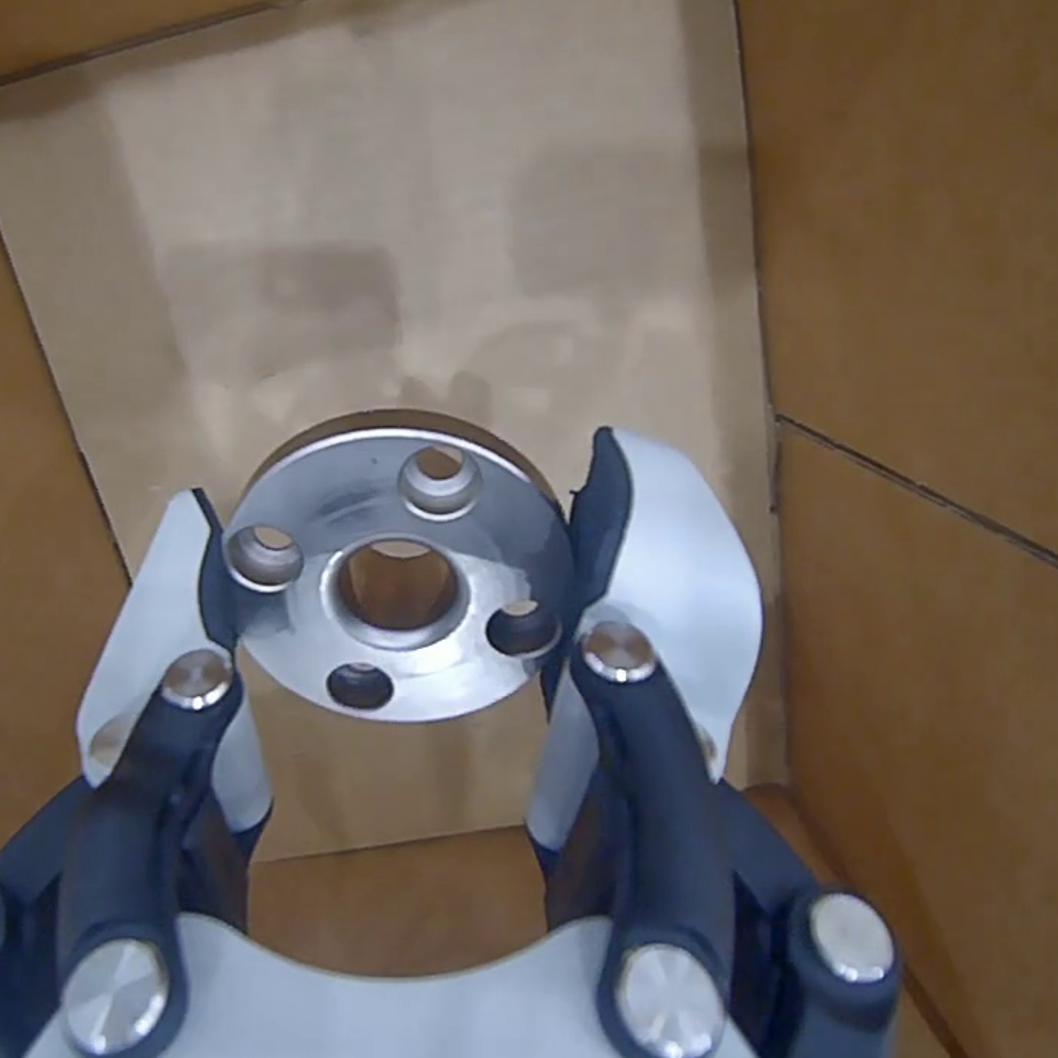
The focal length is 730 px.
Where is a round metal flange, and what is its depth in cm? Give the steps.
Location: (409, 577)
Opposite edges: (238, 598), (565, 535)
Size in the image = √((565 − 238)² + (598 − 535)²) = 333 px
Actual size ≈ 4.9 cm
Depth = focal length × actual size / size in the image = 730 × 4.9 / 333 = 10.7 cm
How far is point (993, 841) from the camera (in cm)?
15.2
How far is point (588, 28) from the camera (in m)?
0.191
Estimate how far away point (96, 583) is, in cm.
23.2
